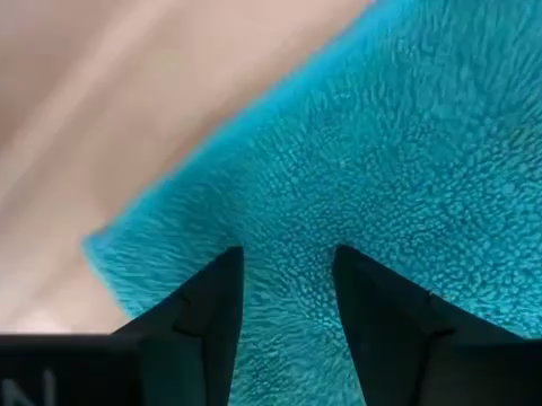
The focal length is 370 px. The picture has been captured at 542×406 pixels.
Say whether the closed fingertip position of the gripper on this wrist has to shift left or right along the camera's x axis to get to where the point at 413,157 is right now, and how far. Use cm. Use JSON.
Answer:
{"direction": "right", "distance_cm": 3.5}

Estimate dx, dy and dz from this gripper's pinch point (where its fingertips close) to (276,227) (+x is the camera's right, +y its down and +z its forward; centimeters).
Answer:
(-0.4, -1.2, 0.7)

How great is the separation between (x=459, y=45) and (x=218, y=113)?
2.76 inches

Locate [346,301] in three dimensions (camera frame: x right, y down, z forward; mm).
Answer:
(19, 25, 94)

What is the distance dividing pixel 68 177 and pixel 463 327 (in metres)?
0.126

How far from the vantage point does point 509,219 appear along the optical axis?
0.341ft

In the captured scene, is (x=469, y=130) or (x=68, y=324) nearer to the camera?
(x=469, y=130)

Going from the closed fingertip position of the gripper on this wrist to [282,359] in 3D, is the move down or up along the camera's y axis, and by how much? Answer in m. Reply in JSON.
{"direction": "down", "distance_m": 0.033}

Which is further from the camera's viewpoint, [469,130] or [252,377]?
[252,377]

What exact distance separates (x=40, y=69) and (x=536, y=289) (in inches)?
6.71

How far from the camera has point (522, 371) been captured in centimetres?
4.2

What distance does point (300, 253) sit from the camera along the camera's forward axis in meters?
0.116

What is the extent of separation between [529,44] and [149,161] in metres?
0.114

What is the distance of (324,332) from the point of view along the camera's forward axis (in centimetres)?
11.8

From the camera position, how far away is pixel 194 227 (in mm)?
122

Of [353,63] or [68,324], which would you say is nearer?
[353,63]

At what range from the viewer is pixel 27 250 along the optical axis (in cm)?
13.4

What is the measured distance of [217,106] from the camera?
11.3cm

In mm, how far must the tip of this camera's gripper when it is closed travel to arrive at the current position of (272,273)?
11

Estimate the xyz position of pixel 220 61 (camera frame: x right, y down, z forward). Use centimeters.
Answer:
(-1.5, -4.3, 11.1)

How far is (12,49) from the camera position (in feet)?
0.396

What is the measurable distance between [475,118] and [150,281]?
0.115 metres

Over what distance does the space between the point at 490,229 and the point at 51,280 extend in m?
0.150

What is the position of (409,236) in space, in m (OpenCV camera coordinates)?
(0.040, 0.010, 0.108)

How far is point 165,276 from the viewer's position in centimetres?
12.7
